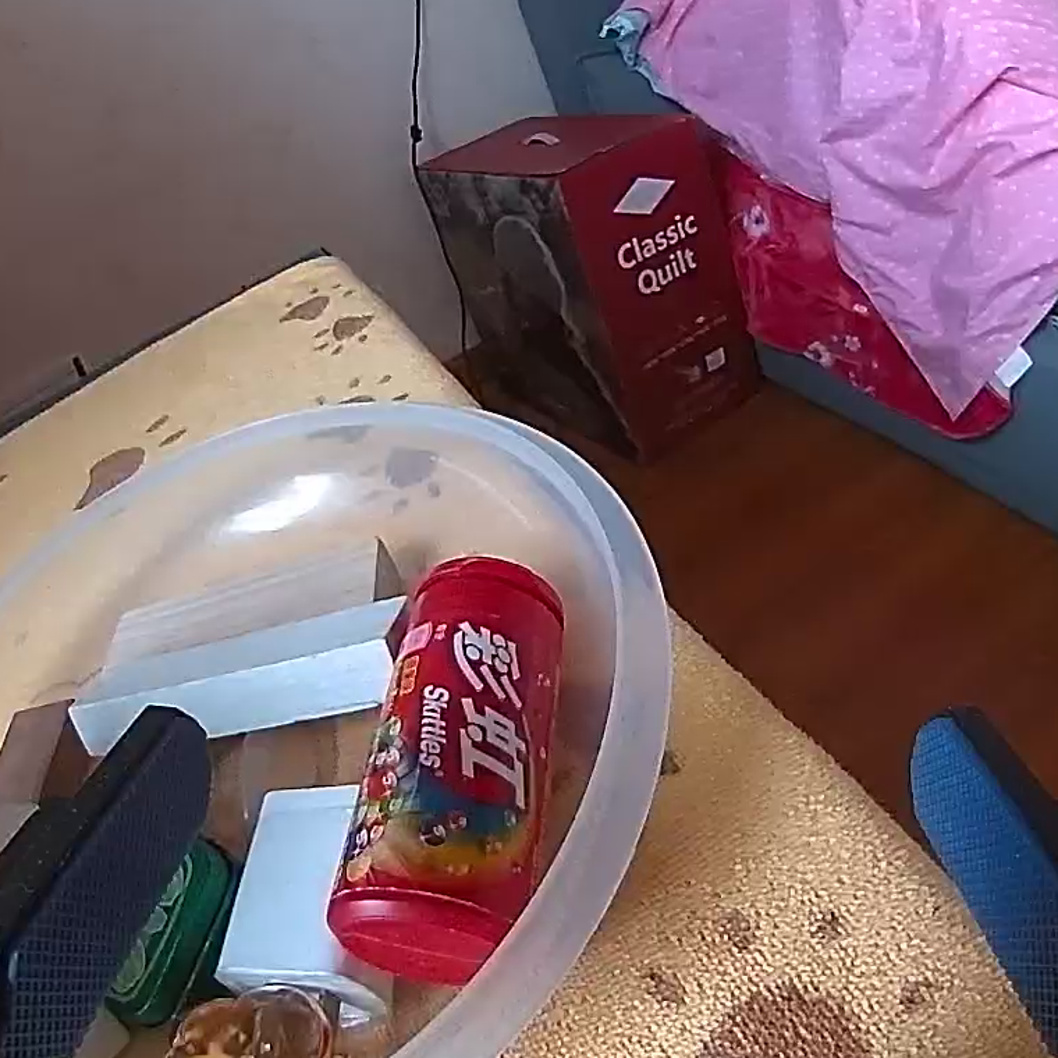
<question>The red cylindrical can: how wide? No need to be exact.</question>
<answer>3cm</answer>
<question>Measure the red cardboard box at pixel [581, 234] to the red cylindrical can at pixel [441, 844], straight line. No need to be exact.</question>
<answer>116cm</answer>
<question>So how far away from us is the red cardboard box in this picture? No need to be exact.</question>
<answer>122cm</answer>
